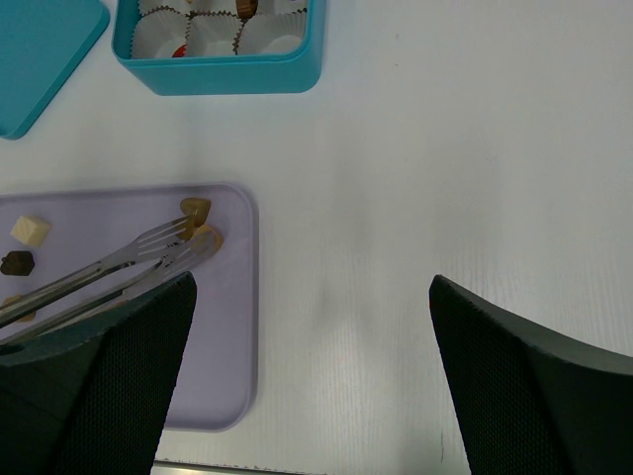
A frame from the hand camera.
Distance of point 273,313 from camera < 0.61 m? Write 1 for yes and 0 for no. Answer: 1
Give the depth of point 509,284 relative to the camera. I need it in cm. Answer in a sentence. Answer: Point 509,284 appears at a camera distance of 31.6 cm.
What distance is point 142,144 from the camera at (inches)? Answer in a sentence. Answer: The range from the camera to point 142,144 is 15.4 in.
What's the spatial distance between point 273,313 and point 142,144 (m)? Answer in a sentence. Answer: The 3D distance between point 273,313 and point 142,144 comes to 0.216 m.
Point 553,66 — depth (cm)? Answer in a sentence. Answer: Point 553,66 sits 33.4 cm from the camera.
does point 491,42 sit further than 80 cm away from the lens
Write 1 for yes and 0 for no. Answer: 0
